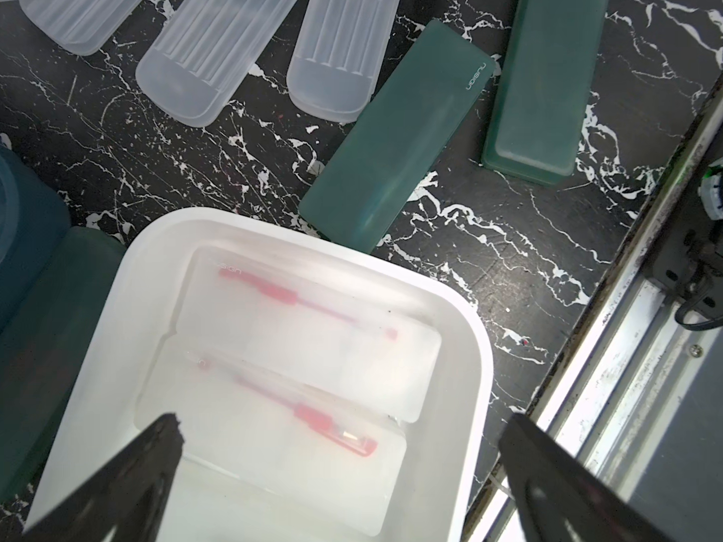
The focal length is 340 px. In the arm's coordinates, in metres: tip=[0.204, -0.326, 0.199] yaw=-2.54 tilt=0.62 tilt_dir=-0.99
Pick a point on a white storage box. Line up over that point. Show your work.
White storage box: at (220, 510)
Going straight down, the gripper lands at: (341, 347)
Offset right in the picture: about -0.090 m
Offset up in the picture: about -0.113 m
Picture right, in the arm's axes = (cos(yaw), sin(yaw)) = (cos(-2.54), sin(-2.54)) = (-0.824, -0.566)
Picture up, in the arm's axes = (-sin(yaw), cos(yaw)) = (0.566, -0.824)
Move = offset right * picture right + offset up * picture up = -0.090 * (-0.824, -0.566) + (-0.113) * (0.566, -0.824) = (0.010, 0.144) m
Goal = tip + move = (0.204, -0.326) + (0.010, 0.144) = (0.214, -0.182) m
Length of the move = sqrt(0.010^2 + 0.144^2) = 0.144 m
Lined up to begin with (within 0.02 m)? 0.144 >= 0.02, so no
